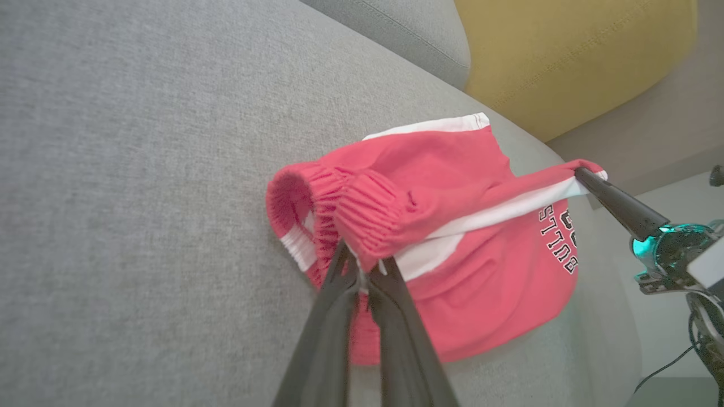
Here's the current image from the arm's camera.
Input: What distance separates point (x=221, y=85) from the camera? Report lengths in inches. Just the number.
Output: 6.0
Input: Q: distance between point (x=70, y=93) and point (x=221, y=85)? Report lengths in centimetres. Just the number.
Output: 6.6
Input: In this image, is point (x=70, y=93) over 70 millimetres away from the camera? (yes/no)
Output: yes
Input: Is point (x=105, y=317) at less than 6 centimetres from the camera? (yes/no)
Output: no
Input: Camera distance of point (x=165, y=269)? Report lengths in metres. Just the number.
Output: 0.109
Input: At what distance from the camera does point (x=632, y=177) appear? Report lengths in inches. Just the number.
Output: 25.0
